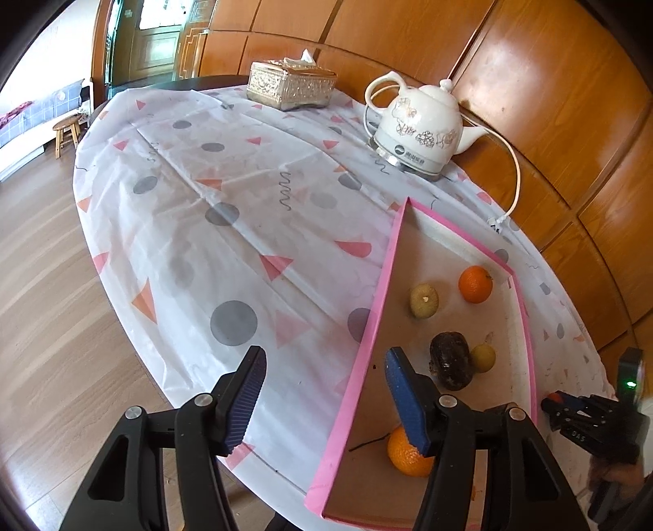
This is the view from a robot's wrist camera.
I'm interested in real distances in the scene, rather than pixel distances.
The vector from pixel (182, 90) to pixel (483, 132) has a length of twenty-six inches.
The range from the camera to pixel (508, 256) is thirteen inches.
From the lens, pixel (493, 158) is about sixteen inches away.
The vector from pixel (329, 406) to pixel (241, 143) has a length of thirteen inches.
